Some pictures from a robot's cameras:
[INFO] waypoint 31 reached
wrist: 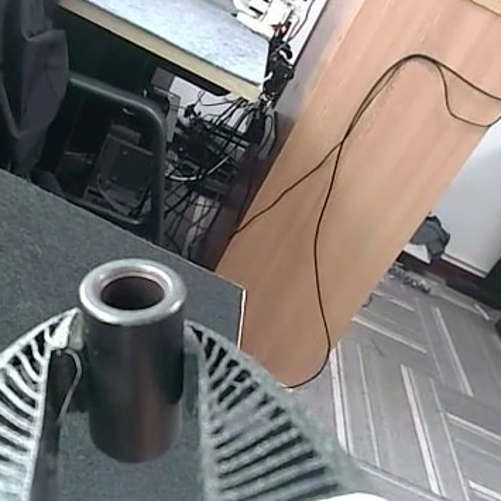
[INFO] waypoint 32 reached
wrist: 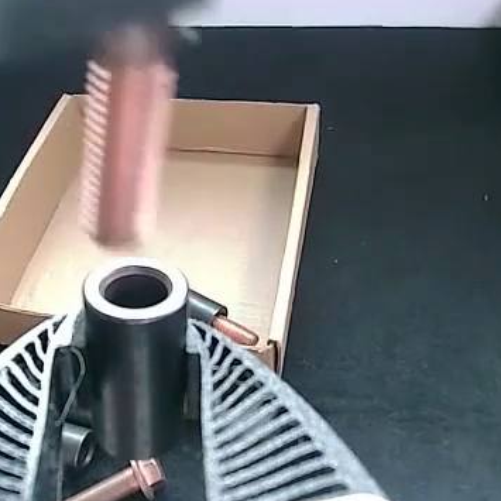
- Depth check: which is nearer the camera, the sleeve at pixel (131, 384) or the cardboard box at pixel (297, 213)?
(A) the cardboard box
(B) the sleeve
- B
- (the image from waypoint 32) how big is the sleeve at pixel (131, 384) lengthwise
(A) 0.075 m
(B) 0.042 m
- B
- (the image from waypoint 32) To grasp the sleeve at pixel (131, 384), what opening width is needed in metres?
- 0.019 m
